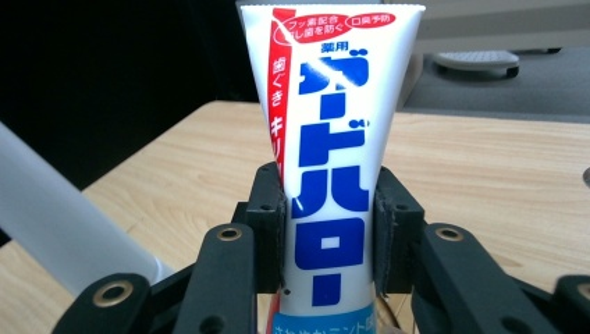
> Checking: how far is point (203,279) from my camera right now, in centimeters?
5.7 cm
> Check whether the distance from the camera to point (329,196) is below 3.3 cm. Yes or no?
no
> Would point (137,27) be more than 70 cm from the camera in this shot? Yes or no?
yes
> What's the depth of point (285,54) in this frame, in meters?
0.084 m
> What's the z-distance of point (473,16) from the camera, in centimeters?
103.6 cm
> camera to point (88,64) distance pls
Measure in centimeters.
107.5 cm
